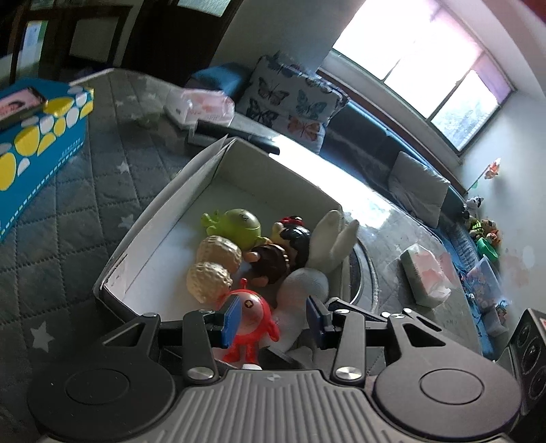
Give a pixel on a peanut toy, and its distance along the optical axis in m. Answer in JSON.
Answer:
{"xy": [213, 269], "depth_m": 0.216}

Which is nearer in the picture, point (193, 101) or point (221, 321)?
point (221, 321)

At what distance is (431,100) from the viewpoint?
6.865ft

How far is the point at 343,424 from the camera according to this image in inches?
1.69

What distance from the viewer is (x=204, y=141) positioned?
0.40m

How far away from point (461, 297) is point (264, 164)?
0.66 metres

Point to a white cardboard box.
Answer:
(164,218)

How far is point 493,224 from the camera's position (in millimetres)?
1701

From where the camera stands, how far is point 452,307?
510 millimetres

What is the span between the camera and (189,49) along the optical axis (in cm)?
156.6

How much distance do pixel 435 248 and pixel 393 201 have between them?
3.805 feet

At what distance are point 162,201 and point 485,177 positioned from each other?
2831mm

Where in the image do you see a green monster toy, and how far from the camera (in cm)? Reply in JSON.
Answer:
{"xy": [239, 227], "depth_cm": 25.5}

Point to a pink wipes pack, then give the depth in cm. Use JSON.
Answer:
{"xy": [201, 106], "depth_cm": 39.2}

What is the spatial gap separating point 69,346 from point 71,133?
24.3 centimetres

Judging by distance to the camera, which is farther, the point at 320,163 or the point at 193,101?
the point at 320,163

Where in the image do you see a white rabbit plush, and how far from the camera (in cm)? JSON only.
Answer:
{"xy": [324, 252], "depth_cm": 27.8}

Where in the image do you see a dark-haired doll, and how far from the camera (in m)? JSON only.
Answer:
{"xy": [290, 239], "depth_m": 0.278}

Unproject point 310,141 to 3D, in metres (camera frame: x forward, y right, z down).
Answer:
(1.484, 0.217, -0.618)

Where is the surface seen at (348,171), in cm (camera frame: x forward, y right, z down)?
(161.1, 49.2, -46.4)

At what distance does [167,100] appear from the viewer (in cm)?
39.7

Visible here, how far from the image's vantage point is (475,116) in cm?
203.9
